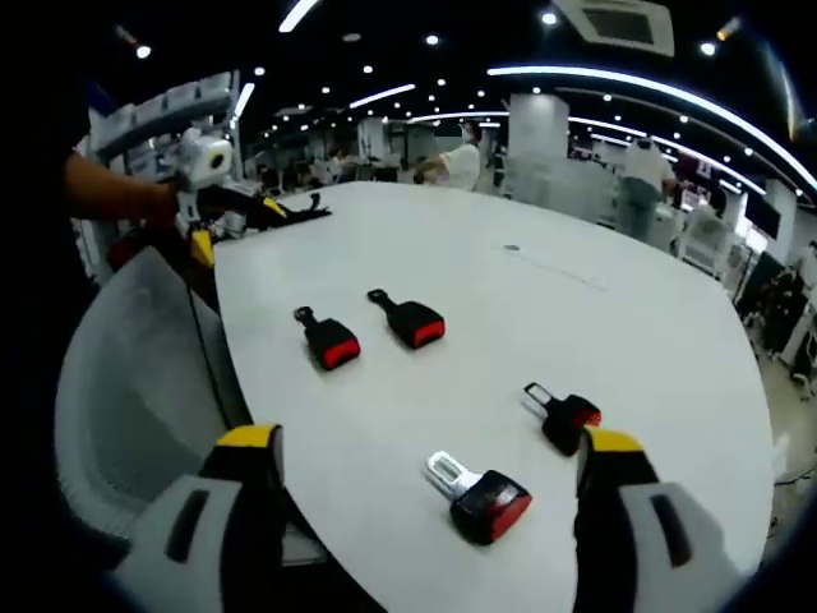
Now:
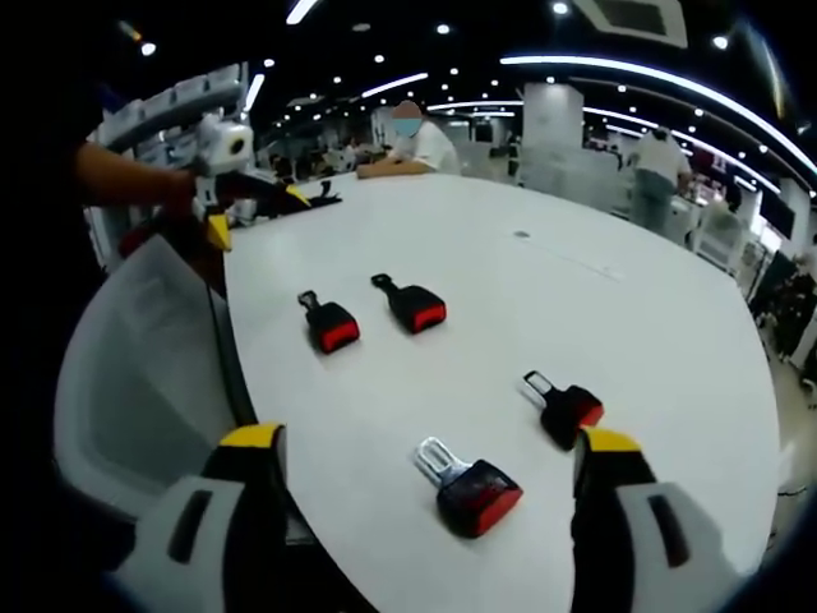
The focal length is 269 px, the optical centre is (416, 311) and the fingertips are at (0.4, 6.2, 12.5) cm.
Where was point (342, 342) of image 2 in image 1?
[343, 359]
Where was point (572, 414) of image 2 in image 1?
[573, 422]
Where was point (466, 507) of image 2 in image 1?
[479, 516]
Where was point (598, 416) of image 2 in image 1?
[596, 423]
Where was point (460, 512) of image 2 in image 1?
[473, 521]
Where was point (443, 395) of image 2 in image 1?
[447, 409]
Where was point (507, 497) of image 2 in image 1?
[518, 504]
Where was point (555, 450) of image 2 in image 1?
[558, 456]
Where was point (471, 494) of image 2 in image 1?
[484, 503]
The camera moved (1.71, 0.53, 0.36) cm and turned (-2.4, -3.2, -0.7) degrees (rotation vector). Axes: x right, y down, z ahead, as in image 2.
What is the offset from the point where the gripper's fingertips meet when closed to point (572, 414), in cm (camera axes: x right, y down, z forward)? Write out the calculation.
Match in image 1: (573, 422)
Lens distortion: too large to triangulate
Estimated depth ~ 18.6 cm
Right of the camera ~ 13.0 cm
Down from the camera ~ 8.6 cm
Offset = (right, down, depth) - fingertips = (13.0, 8.6, 18.6) - (0.4, 6.2, 12.5) = (12.6, 2.4, 6.1) cm
Between the fingers? no
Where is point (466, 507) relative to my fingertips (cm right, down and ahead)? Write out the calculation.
Match in image 1: (479, 516)
Lens distortion: too large to triangulate
Estimated depth ~ 14.1 cm
Right of the camera ~ 3.2 cm
Down from the camera ~ 13.0 cm
Offset = (right, down, depth) - fingertips = (3.2, 13.0, 14.1) - (0.4, 6.2, 12.5) = (2.8, 6.8, 1.6) cm
Between the fingers? no
